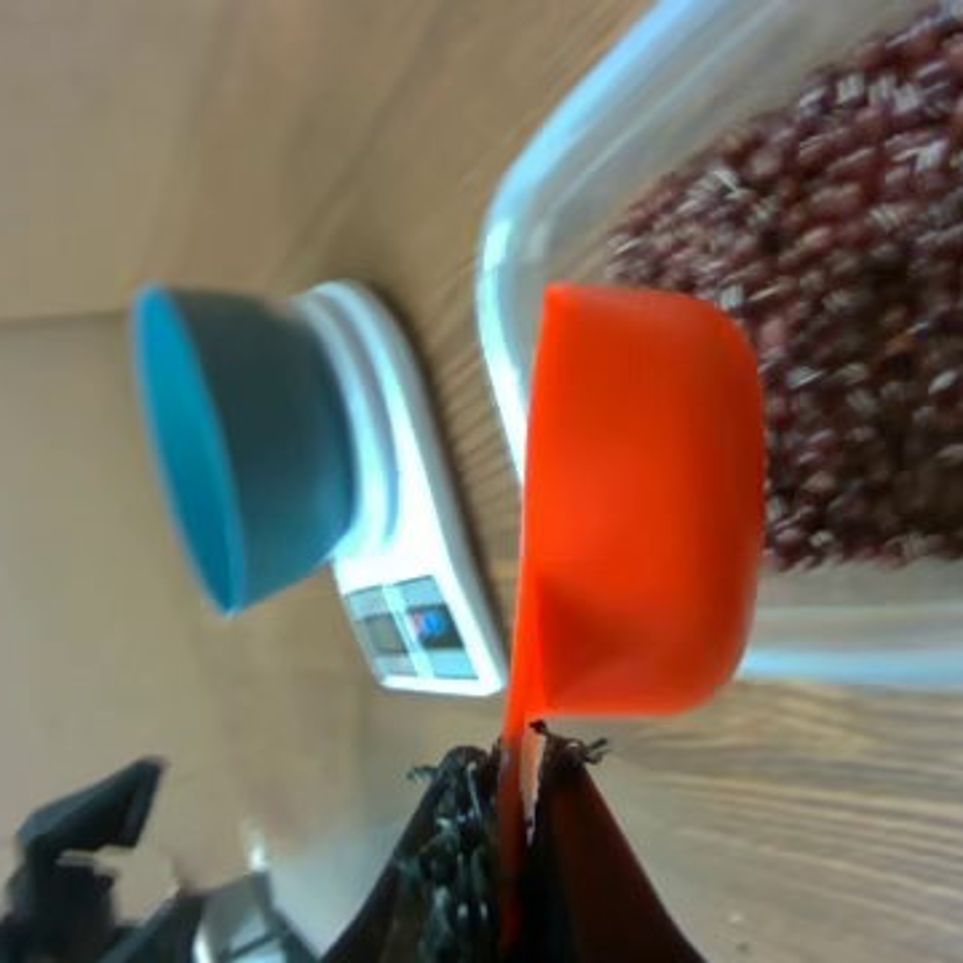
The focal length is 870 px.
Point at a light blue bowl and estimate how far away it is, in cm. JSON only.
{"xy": [236, 383], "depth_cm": 36.6}
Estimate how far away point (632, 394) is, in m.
0.098
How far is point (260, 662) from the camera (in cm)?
88.0
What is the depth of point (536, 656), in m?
0.096
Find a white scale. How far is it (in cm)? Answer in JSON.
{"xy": [410, 579], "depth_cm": 43.5}
